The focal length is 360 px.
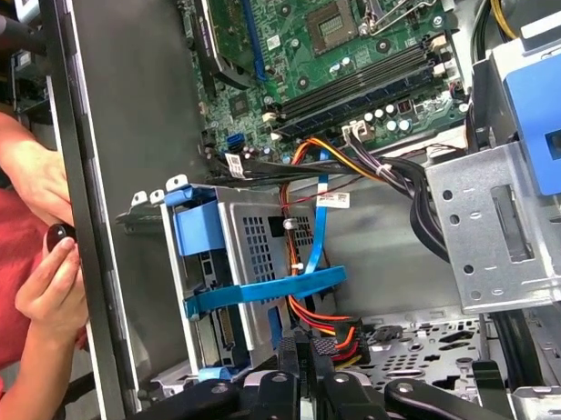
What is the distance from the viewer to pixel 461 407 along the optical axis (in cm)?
9.7

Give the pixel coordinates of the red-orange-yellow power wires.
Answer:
[333, 325]

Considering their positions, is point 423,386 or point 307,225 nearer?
point 423,386

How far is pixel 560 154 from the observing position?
12.2 cm

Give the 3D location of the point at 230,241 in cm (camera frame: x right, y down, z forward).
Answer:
(-2.9, 1.9, 21.4)

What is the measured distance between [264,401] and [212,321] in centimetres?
11.6

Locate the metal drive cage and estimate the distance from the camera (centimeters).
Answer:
(256, 254), 23.7 centimeters

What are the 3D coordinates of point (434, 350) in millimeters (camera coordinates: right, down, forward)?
(99, 90, 227)

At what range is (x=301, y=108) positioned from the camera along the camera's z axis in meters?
0.33

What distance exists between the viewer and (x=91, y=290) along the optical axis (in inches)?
9.10

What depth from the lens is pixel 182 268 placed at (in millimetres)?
223

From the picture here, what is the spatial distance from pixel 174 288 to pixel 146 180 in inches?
3.56

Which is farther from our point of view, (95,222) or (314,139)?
(314,139)

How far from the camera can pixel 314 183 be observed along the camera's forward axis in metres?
0.29

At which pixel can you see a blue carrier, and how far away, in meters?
(198, 232), 0.211 meters

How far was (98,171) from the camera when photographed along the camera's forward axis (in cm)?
24.0

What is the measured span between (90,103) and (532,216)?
0.862 feet

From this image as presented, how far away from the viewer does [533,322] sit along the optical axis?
0.23 meters

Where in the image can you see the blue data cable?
(320, 229)

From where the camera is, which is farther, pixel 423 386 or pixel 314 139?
pixel 314 139

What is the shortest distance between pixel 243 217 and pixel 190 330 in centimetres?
7.7
